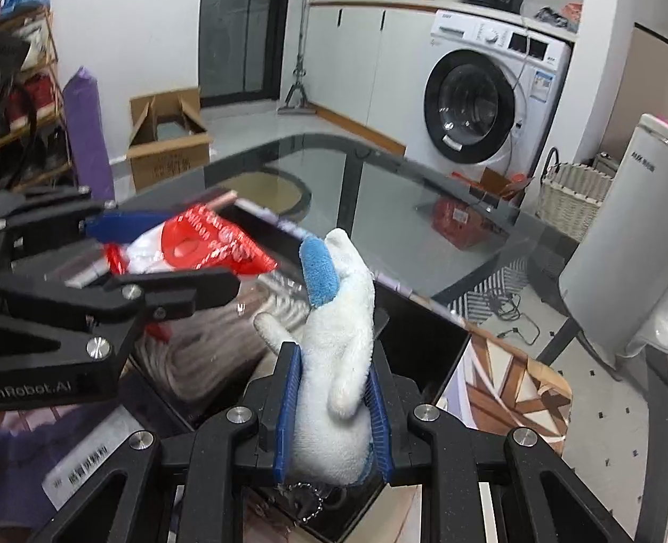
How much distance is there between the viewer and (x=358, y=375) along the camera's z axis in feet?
0.327

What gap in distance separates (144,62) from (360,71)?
120.2cm

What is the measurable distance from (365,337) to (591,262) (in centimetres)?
30.2

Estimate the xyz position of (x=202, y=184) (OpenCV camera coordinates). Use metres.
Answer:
(-0.172, -0.114, 0.395)

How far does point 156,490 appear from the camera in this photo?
5.4 centimetres

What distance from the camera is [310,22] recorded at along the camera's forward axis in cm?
179.7

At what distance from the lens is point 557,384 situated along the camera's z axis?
8.35 inches

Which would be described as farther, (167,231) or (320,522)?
(167,231)

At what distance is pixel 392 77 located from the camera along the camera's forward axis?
150.2cm

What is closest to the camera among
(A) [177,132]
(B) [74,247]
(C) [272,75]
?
(B) [74,247]

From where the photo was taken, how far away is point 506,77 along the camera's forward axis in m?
0.879

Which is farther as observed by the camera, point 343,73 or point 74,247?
point 343,73

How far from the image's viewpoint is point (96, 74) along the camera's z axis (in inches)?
36.41

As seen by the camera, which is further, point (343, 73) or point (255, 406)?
point (343, 73)

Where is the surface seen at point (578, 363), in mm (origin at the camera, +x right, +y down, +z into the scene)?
(749, 280, 765)

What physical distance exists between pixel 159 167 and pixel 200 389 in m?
1.217

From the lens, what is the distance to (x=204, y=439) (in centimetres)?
6.7

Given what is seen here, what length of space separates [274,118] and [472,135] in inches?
55.63

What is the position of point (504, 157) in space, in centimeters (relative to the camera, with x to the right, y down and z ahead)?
(65.4, -43.9, 108.2)

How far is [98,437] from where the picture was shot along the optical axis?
0.141 m

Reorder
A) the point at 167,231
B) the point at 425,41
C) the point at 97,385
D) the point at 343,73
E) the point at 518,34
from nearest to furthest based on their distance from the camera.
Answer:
the point at 97,385
the point at 167,231
the point at 518,34
the point at 425,41
the point at 343,73

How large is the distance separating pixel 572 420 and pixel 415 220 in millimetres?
700

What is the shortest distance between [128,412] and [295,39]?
2.452 metres
